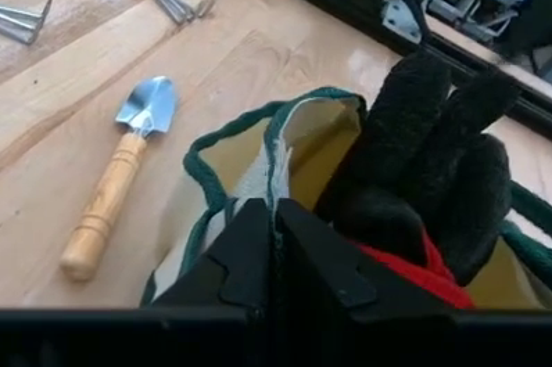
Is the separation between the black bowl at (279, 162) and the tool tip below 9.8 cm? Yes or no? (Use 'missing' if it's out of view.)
missing
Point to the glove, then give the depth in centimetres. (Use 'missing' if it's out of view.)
(430, 165), 14.8 cm
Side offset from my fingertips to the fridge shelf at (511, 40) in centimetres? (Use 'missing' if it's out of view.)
missing
